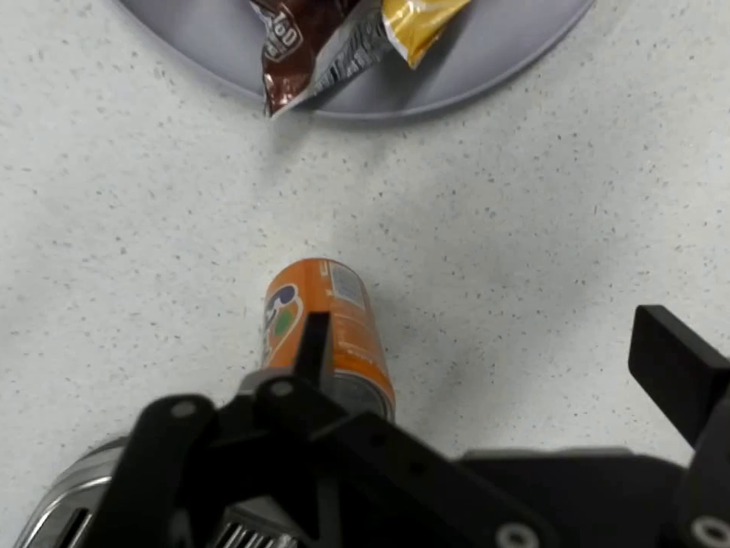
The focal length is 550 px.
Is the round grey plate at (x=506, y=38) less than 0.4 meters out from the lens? yes
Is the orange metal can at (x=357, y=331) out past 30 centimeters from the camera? no
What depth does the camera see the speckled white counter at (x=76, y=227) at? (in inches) 11.0 inches
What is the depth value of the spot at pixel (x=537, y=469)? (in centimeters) 8.9 centimeters
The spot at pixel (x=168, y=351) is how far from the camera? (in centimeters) 31.8 centimeters
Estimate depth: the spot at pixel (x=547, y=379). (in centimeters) 36.3 centimeters
